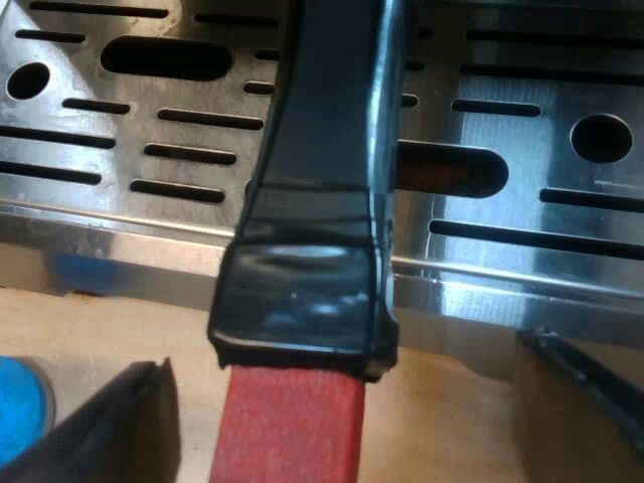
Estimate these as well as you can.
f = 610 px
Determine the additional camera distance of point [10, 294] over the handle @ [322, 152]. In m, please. 0.184
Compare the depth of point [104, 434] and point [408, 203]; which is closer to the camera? point [104, 434]
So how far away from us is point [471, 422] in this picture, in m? 0.228
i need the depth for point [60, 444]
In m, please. 0.084
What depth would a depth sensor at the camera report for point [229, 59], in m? 0.245
